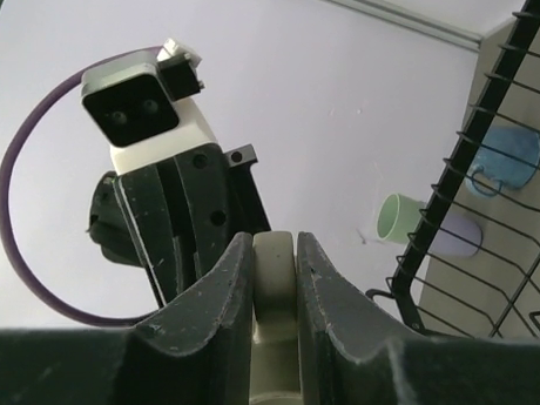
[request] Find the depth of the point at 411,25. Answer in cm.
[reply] 92.4
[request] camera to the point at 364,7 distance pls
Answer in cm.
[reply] 91.4
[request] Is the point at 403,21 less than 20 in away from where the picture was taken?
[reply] No.
